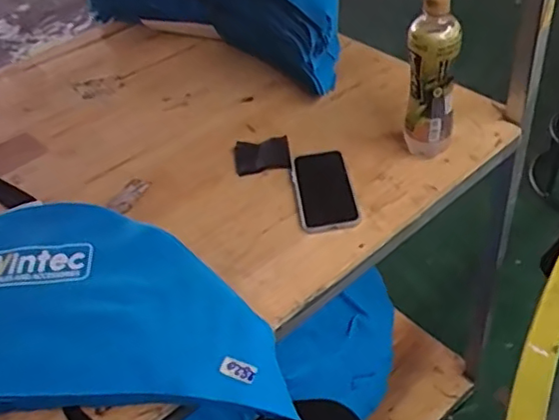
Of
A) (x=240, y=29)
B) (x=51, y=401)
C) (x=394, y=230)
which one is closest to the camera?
(x=51, y=401)

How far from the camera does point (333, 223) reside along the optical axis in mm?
737

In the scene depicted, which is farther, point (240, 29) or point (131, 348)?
point (240, 29)

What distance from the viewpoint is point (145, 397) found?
0.58 meters

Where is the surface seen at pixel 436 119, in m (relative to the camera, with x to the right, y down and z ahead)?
(0.205, -0.118, 0.776)

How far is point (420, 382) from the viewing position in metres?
1.30

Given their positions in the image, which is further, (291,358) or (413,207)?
(291,358)

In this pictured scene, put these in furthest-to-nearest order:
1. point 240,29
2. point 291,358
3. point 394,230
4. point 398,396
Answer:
point 398,396 > point 240,29 > point 291,358 > point 394,230

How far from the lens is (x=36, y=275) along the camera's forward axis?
0.66m

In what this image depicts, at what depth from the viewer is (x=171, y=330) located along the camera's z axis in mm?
593

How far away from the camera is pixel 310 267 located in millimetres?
697

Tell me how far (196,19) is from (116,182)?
0.41 m

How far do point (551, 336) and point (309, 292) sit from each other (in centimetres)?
32.0

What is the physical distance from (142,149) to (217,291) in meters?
0.35

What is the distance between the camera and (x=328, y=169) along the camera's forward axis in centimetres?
79.8

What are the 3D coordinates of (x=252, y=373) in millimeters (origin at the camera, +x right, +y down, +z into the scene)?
(-26, 154, 572)

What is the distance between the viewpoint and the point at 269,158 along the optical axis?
2.782ft

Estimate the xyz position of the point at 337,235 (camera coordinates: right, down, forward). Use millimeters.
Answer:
(71, 31, 730)

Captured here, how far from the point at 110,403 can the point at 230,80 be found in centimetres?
59.5

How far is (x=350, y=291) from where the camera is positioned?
42.47 inches

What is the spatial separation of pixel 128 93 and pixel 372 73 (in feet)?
1.39

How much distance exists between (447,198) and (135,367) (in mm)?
453

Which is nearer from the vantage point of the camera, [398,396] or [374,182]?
[374,182]
